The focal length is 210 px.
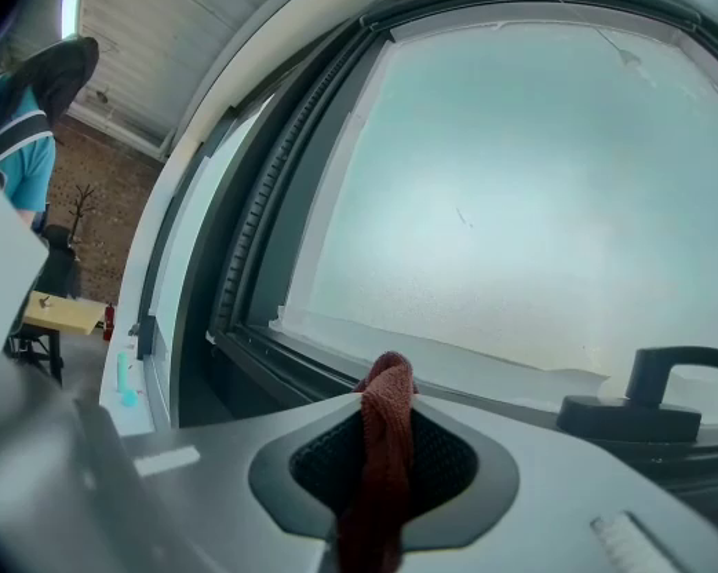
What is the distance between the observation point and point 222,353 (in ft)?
0.804

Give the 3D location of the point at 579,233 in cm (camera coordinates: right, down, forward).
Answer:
(17.9, -4.7, 11.3)

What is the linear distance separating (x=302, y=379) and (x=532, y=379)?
0.586 ft

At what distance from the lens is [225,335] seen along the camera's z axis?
0.751ft

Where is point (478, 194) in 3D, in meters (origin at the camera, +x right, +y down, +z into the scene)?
(0.114, -0.092, 0.174)

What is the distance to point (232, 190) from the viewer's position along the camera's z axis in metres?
0.258

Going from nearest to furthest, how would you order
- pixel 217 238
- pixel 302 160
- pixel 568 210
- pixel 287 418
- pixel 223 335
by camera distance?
pixel 287 418, pixel 568 210, pixel 223 335, pixel 217 238, pixel 302 160

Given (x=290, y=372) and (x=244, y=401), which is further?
(x=244, y=401)

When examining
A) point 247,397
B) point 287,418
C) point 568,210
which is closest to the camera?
point 287,418

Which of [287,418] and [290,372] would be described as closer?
[287,418]

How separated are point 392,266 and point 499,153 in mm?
170

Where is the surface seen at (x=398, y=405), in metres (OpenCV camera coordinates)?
(0.016, 0.052, 0.081)

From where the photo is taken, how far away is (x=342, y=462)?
0.226ft

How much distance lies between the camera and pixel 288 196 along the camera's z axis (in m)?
0.280

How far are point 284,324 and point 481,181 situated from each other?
11.76 inches

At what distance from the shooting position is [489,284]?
0.497 ft

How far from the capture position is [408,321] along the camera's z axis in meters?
0.186

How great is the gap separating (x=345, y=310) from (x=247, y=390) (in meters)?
0.136

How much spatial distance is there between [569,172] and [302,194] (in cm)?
33.0

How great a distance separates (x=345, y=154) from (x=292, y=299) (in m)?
0.241

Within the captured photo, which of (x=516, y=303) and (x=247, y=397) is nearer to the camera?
(x=516, y=303)

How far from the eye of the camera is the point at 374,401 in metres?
0.085

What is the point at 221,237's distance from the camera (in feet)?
0.844
